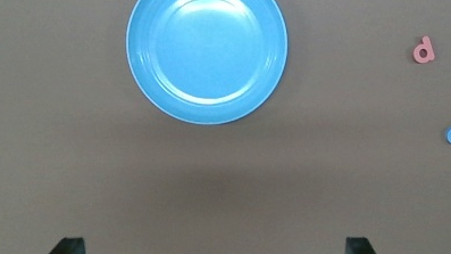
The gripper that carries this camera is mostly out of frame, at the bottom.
The sideways and vertical offset from the gripper's axis to the blue plate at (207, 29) is 37mm to the left and 92mm up.
Relative to the camera, the blue plate sits at a depth of 553mm.
